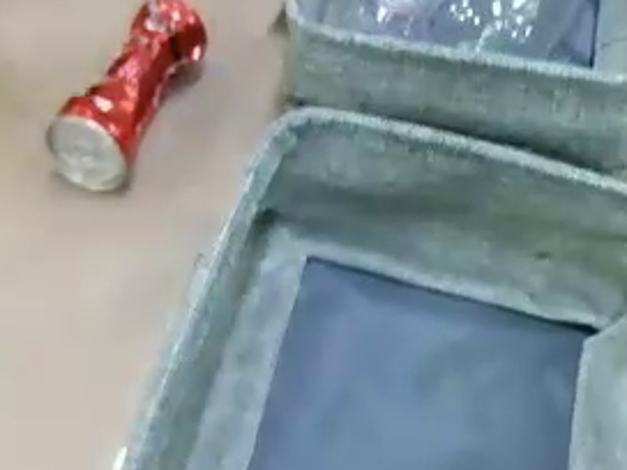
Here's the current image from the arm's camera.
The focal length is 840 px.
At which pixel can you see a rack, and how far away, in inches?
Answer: I can't tell, because I don't see any rack.
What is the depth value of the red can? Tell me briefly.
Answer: That's 18.3 inches.
